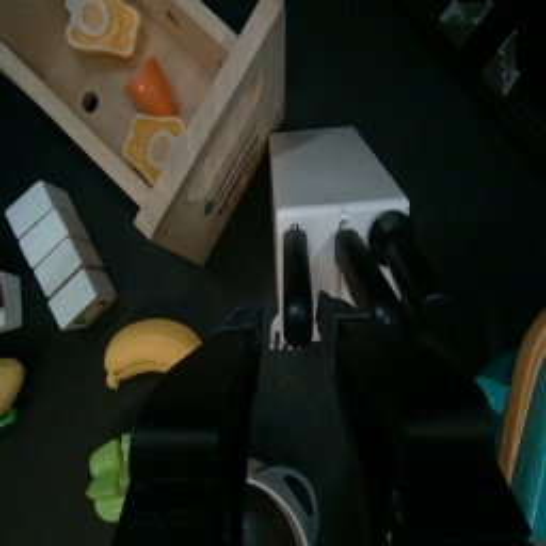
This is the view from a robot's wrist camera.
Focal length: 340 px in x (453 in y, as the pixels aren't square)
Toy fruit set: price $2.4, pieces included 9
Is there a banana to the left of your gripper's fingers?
Yes, there is
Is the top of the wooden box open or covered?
Open
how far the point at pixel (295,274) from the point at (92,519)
285 millimeters
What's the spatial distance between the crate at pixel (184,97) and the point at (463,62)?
253 millimeters
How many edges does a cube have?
Twelve edges
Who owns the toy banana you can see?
I can't tell from the photo
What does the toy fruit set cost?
The toy fruit set costs $2.4.
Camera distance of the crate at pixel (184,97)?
306 millimeters
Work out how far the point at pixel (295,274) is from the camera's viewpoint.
145 millimeters
